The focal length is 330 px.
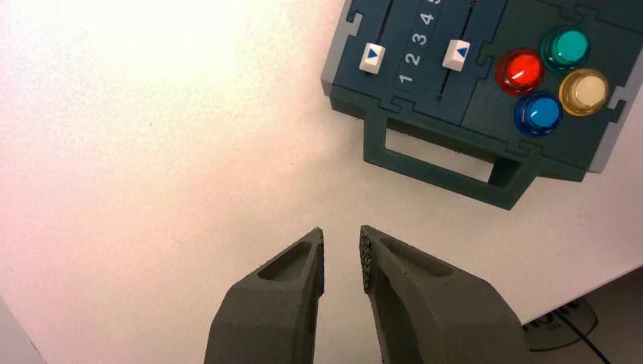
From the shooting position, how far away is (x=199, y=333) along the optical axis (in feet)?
1.223

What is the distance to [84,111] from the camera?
0.353 m

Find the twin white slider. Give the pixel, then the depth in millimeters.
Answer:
(371,58), 228 millimeters

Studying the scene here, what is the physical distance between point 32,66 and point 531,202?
1.795 ft

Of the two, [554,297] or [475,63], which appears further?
[554,297]

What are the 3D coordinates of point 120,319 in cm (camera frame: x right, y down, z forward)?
(-23.3, 15.8, 37.8)

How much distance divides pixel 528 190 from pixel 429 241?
0.112 metres

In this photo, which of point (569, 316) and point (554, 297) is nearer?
point (554, 297)

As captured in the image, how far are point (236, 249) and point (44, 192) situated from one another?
229 mm

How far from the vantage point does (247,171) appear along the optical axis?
1.143ft

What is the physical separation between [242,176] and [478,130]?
229 millimetres

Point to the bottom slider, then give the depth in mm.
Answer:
(457, 54), 225 mm

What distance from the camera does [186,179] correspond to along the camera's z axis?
0.354 metres

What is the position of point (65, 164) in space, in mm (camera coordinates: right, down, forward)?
(-284, -22, 362)

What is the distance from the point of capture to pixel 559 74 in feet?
0.772

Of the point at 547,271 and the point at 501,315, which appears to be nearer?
the point at 501,315

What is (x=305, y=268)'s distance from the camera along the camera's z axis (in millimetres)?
96

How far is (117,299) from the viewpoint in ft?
1.231

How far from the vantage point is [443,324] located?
7.0 centimetres
